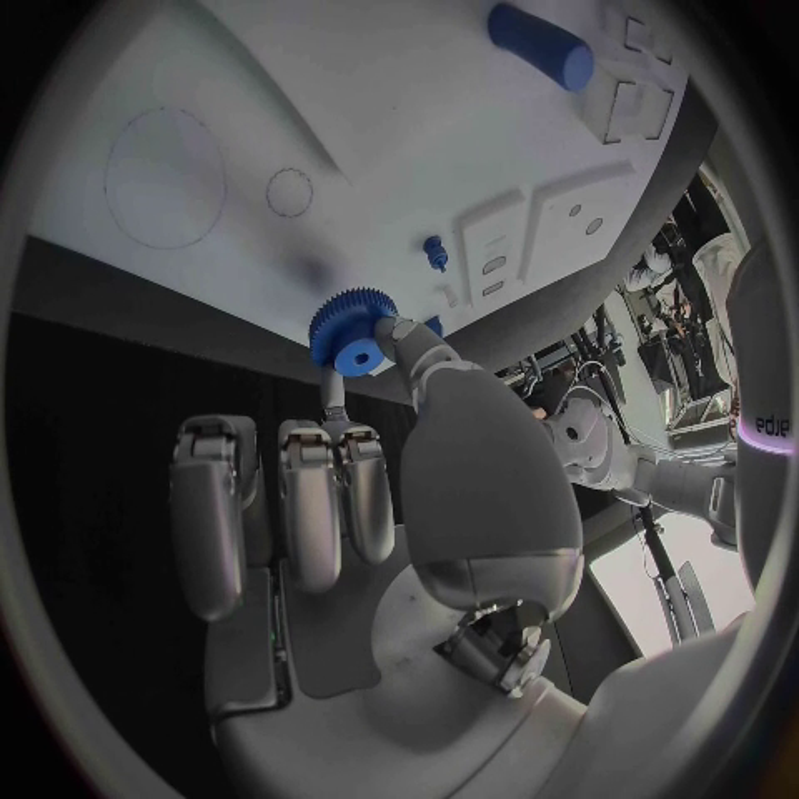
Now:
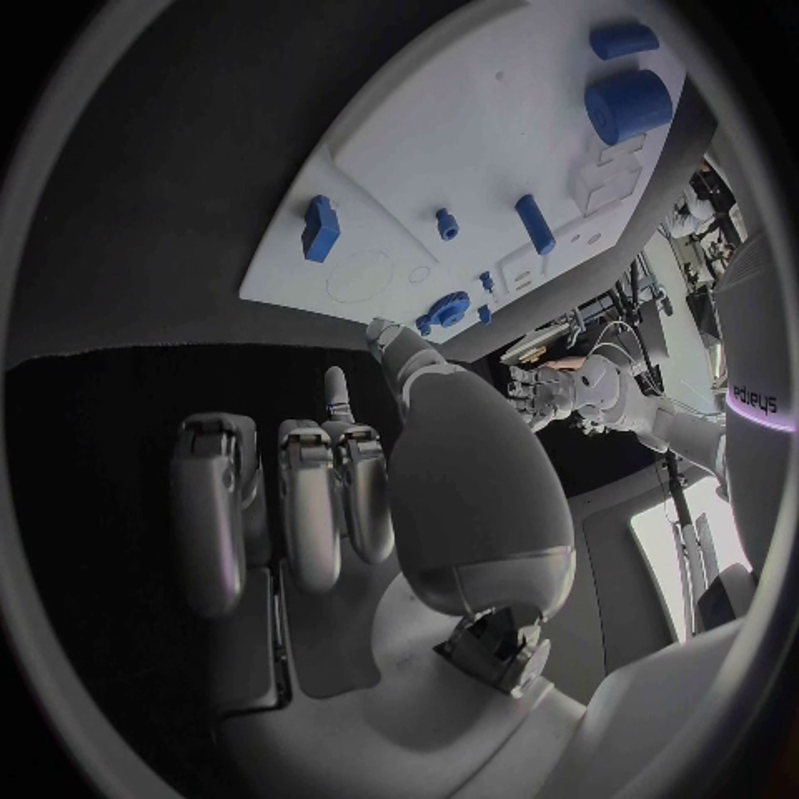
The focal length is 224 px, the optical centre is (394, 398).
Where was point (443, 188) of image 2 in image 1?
out of view
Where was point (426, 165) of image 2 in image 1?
out of view
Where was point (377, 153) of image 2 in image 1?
out of view
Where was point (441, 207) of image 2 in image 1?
out of view
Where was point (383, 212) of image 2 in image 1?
out of view
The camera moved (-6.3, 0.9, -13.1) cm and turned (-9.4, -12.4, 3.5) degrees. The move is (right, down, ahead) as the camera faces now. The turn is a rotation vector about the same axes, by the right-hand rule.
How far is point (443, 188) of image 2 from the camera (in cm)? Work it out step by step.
Same point in image 1: out of view, so can't triangulate
Depth by eye: about 11.1 cm
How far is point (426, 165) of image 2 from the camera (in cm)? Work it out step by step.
Same point in image 1: out of view, so can't triangulate
Depth by eye: about 9.4 cm
